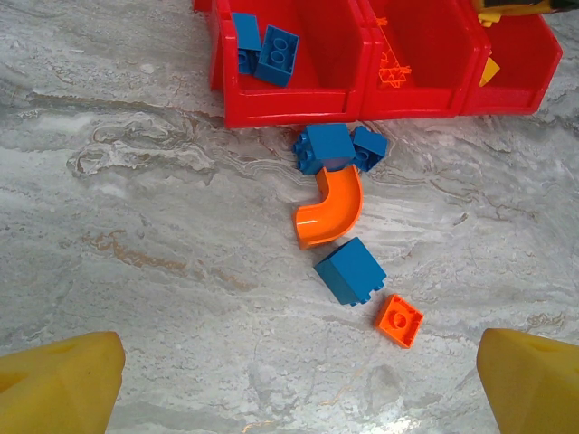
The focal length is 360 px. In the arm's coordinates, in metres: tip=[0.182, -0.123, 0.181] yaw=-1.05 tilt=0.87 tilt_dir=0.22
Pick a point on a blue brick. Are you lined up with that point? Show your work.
Blue brick: at (350, 271)
Where the gripper would land if lowered straight down: (219, 354)
Gap right in the picture ≈ 0.089 m
Gap up in the picture ≈ 0.057 m
Picture right, in the arm's axes = (cos(yaw), sin(yaw)) = (cos(-1.05), sin(-1.05)) = (0.498, -0.867)
Picture up, in the arm's axes = (-sin(yaw), cos(yaw)) = (0.867, 0.498)
Move = gap right × picture right + gap up × picture up = 0.089 × (0.498, -0.867) + 0.057 × (0.867, 0.498) = (0.094, -0.049) m
Target = tip + move = (0.182, -0.123) + (0.094, -0.049) = (0.276, -0.172) m
Distance to move = √(0.094² + (-0.049)²) = 0.106 m
Lined up (within 0.02 m)? 0.106 ≥ 0.02, so no
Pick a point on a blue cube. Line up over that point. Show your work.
Blue cube: at (324, 145)
Where the gripper would land if lowered straight down: (219, 354)
Gap right in the picture ≈ 0.069 m
Gap up in the picture ≈ 0.161 m
Picture right, in the arm's axes = (cos(yaw), sin(yaw)) = (cos(-1.05), sin(-1.05)) = (0.498, -0.867)
Picture up, in the arm's axes = (-sin(yaw), cos(yaw)) = (0.867, 0.498)
Move = gap right × picture right + gap up × picture up = 0.069 × (0.498, -0.867) + 0.161 × (0.867, 0.498) = (0.174, 0.020) m
Target = tip + move = (0.182, -0.123) + (0.174, 0.020) = (0.356, -0.103) m
Distance to move = √(0.174² + 0.020²) = 0.175 m
Already lined up (within 0.02 m)? 0.175 ≥ 0.02, so no
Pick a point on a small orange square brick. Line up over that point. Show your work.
Small orange square brick: at (399, 320)
Where the gripper would land if lowered straight down: (219, 354)
Gap right in the picture ≈ 0.143 m
Gap up in the picture ≈ 0.025 m
Picture right, in the arm's axes = (cos(yaw), sin(yaw)) = (cos(-1.05), sin(-1.05)) = (0.498, -0.867)
Picture up, in the arm's axes = (-sin(yaw), cos(yaw)) = (0.867, 0.498)
Move = gap right × picture right + gap up × picture up = 0.143 × (0.498, -0.867) + 0.025 × (0.867, 0.498) = (0.093, -0.112) m
Target = tip + move = (0.182, -0.123) + (0.093, -0.112) = (0.275, -0.235) m
Distance to move = √(0.093² + (-0.112)²) = 0.146 m
Already lined up (within 0.02 m)? 0.146 ≥ 0.02, so no
